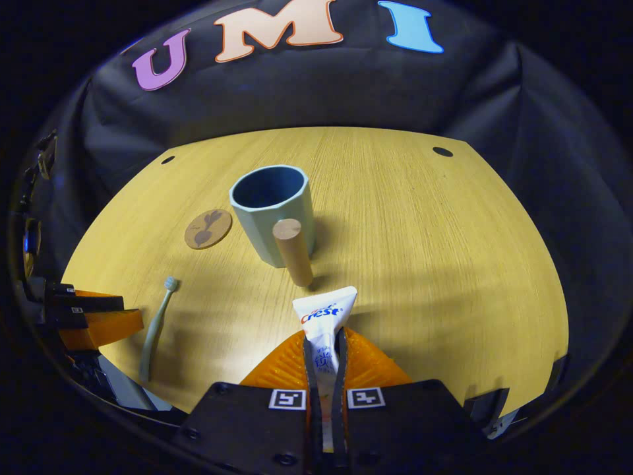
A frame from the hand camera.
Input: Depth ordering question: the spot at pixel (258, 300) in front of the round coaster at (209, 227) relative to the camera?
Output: Yes
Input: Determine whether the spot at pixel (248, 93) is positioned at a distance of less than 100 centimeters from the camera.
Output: Yes
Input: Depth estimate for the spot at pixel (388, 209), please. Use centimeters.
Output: 30.1
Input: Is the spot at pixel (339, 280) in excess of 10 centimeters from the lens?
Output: Yes
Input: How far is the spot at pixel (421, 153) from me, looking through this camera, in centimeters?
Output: 41.7
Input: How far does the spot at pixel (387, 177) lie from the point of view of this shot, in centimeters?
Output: 35.7
